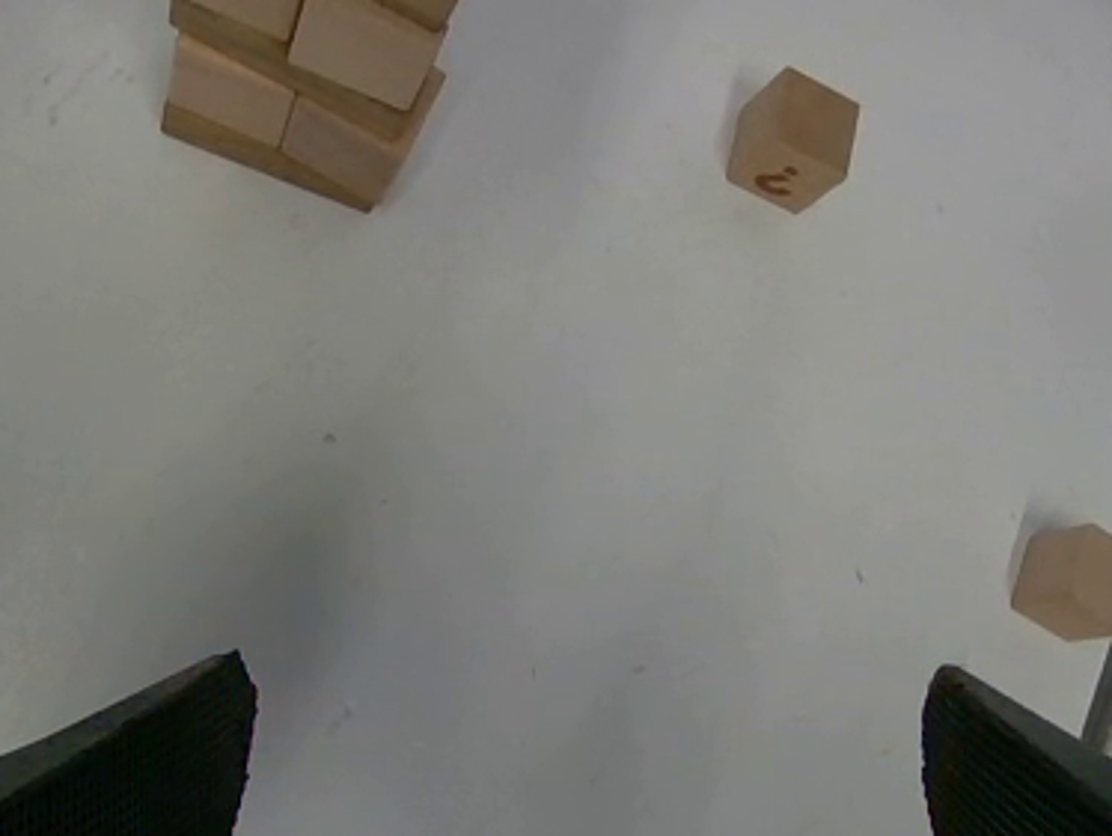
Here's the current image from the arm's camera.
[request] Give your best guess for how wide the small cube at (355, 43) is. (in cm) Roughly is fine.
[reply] ~3 cm
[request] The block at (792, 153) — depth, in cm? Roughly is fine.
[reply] ~37 cm
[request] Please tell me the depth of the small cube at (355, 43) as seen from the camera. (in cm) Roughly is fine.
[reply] ~26 cm
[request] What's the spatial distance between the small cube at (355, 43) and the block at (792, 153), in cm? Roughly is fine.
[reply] ~16 cm
